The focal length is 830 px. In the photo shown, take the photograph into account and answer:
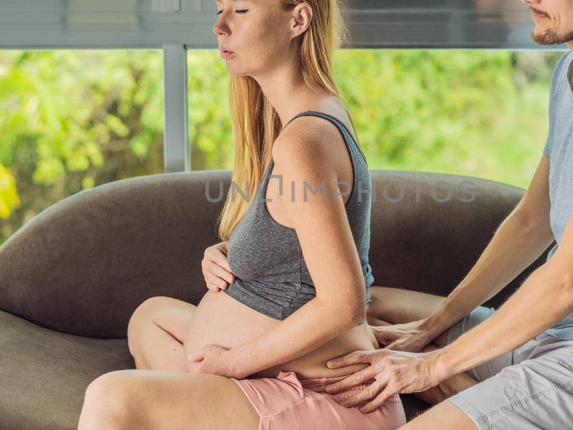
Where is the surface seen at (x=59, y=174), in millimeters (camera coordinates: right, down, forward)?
(-996, -178, 3697)

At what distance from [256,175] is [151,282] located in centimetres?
63

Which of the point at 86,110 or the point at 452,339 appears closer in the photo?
the point at 452,339

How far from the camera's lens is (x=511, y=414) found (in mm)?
1387

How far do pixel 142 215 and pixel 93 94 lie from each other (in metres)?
1.51

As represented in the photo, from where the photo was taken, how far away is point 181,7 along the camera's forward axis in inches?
103

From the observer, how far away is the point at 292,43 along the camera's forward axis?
5.26 ft

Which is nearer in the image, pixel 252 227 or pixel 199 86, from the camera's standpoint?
pixel 252 227

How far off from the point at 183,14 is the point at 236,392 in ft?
4.93

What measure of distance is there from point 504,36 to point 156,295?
1.31 metres

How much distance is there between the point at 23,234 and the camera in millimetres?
2278

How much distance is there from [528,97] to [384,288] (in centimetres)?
208

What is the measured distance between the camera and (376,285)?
88.1 inches

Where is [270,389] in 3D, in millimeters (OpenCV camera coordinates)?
(-28, 311, 1490)

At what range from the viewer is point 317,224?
1.41 meters

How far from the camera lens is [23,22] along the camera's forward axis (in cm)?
265

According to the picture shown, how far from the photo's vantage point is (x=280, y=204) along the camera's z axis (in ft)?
4.88

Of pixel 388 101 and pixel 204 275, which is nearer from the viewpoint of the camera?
pixel 204 275

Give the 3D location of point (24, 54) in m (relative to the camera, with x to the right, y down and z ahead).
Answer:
(-1.13, -0.69, 3.64)

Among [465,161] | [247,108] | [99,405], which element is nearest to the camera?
[99,405]

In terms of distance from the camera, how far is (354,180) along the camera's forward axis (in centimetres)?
149

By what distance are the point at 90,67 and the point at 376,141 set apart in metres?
1.29

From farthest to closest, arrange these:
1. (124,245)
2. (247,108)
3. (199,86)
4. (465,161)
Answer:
(465,161) → (199,86) → (124,245) → (247,108)
